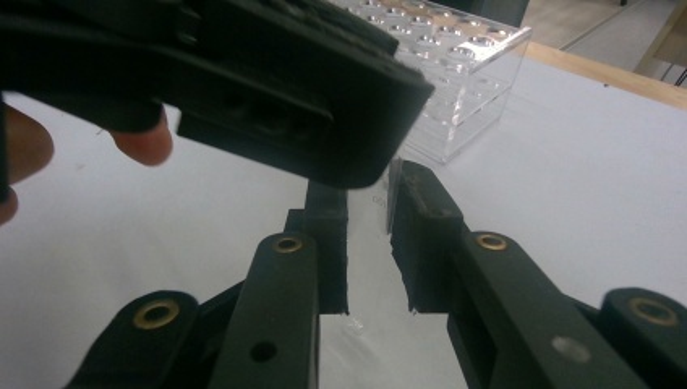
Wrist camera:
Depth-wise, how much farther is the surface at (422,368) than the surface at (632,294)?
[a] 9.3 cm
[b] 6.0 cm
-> a
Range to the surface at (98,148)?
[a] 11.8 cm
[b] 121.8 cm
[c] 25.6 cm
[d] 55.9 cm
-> c
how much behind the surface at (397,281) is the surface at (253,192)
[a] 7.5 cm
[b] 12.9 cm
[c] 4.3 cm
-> c
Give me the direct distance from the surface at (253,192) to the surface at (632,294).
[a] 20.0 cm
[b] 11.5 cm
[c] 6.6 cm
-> a
